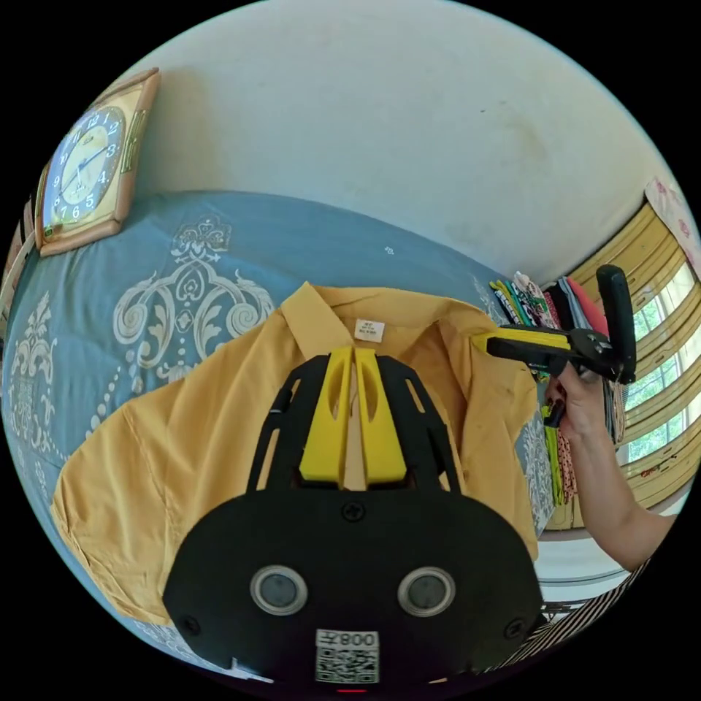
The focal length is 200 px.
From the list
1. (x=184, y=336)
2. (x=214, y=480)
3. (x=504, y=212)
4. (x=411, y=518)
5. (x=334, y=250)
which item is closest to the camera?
(x=411, y=518)

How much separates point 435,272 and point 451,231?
0.862 feet

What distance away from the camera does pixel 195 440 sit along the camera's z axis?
0.167 m

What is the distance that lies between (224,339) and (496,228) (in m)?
0.950

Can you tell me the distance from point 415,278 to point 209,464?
508 millimetres

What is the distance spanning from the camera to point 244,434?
19.1 cm

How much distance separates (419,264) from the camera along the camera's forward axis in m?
0.491

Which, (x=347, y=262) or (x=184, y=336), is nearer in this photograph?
(x=184, y=336)

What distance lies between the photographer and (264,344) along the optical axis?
23.1cm

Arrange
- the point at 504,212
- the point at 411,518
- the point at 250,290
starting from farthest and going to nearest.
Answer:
the point at 504,212, the point at 250,290, the point at 411,518

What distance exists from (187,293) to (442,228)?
0.746 meters

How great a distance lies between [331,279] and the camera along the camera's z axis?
33.6 centimetres

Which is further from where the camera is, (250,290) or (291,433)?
(250,290)

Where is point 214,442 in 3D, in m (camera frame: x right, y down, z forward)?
(-0.145, 0.088, 0.172)

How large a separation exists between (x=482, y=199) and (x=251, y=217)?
69.4 centimetres

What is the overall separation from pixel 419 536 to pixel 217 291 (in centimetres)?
32.6

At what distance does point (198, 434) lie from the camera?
0.171m

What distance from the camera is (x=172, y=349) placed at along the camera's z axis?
0.193 m

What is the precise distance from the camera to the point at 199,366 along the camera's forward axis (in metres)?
0.193

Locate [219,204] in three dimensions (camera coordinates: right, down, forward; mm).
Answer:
(-287, -326, 304)

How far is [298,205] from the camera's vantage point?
0.393 meters

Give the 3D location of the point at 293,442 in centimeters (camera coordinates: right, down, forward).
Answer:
(-2.2, 3.1, 7.1)

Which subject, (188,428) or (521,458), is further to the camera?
(521,458)
